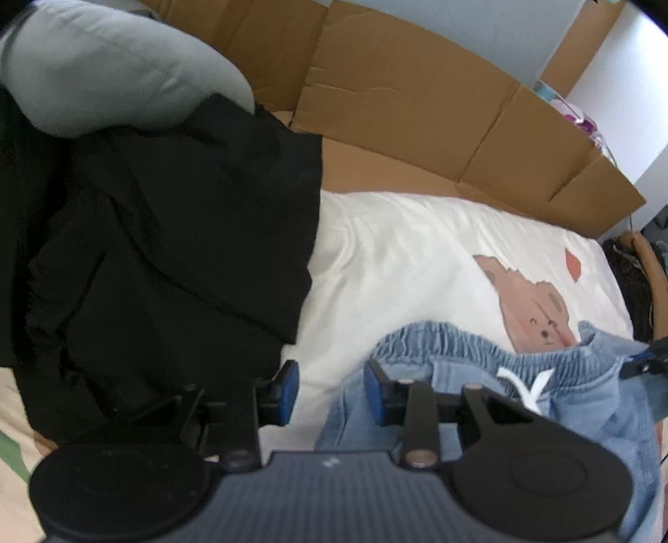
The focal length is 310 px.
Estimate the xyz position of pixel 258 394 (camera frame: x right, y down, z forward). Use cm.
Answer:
(-2.5, 3.5, 9.5)

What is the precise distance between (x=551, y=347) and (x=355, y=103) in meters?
0.449

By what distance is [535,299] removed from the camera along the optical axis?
1.247 ft

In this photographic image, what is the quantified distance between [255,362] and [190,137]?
15.6cm

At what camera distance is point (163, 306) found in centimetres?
16.4

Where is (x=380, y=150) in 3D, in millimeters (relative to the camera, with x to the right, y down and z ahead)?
(76, -224, 468)

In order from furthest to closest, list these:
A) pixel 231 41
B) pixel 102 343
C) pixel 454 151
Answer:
1. pixel 454 151
2. pixel 231 41
3. pixel 102 343

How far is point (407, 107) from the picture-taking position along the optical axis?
40.3cm

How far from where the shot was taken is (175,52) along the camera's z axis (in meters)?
0.140

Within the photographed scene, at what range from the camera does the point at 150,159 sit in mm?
157

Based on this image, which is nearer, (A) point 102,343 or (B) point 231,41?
(A) point 102,343

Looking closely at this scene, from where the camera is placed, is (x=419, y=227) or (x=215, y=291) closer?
(x=215, y=291)

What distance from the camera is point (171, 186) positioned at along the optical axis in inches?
6.40

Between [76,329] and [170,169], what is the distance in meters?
0.115

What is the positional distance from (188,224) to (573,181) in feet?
2.060

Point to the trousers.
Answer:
(479, 371)

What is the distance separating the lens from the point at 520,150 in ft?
1.394

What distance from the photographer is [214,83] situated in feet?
0.582
